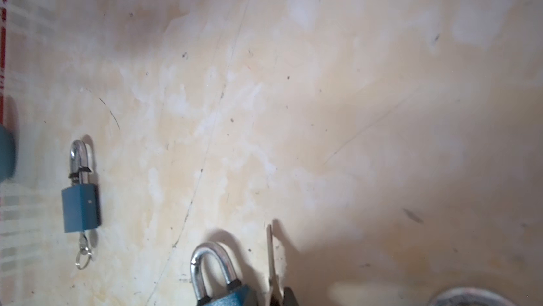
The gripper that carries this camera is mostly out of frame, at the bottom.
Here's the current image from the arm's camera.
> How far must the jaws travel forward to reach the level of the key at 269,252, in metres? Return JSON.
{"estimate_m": 0.020}
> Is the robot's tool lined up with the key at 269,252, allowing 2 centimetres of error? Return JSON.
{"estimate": true}
